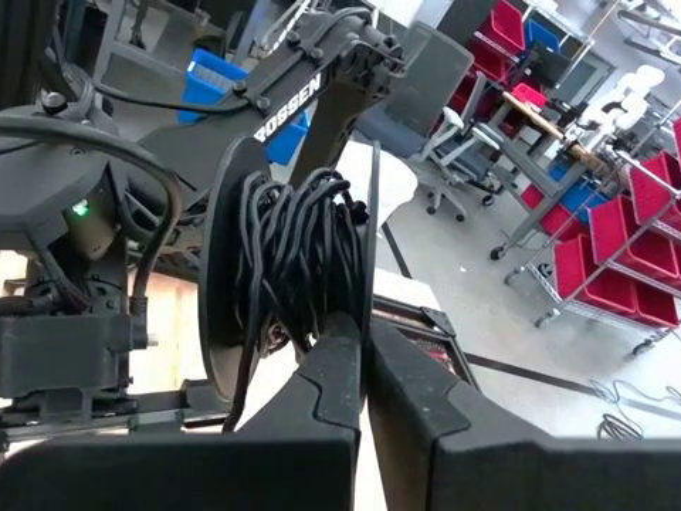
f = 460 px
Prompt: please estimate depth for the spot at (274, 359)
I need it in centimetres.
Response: Maybe 61.6 centimeters.

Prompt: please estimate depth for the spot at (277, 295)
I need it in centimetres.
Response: Maybe 11.8 centimeters.

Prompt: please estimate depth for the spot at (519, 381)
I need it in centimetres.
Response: Maybe 248.4 centimeters.

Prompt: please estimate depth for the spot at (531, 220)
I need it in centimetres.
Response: Maybe 353.5 centimeters.

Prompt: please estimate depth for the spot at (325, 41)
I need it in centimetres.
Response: Maybe 37.6 centimeters.

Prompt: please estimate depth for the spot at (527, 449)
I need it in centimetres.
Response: Maybe 4.1 centimeters.

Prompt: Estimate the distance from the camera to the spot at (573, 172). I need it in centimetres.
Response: Approximately 332.7 centimeters.

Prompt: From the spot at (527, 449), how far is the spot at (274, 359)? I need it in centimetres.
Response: Looks like 59.8 centimeters.

